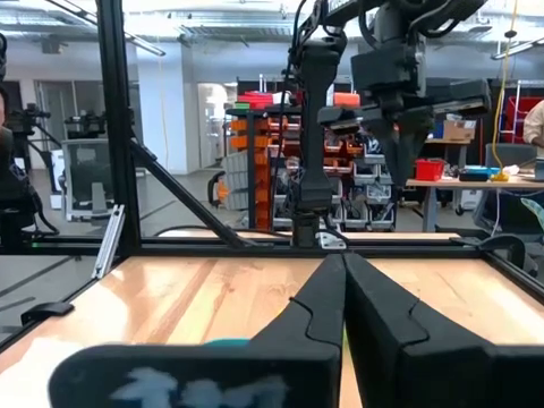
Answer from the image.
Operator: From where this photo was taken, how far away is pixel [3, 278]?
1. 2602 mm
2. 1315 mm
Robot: 1. 2602 mm
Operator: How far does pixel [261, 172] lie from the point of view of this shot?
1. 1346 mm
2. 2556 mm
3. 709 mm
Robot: 2. 2556 mm
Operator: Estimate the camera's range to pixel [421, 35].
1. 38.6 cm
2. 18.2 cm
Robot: 1. 38.6 cm
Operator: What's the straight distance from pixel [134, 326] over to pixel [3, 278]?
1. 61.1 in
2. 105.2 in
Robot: 2. 105.2 in
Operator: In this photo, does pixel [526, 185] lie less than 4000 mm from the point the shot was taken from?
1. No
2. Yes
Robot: 2. Yes
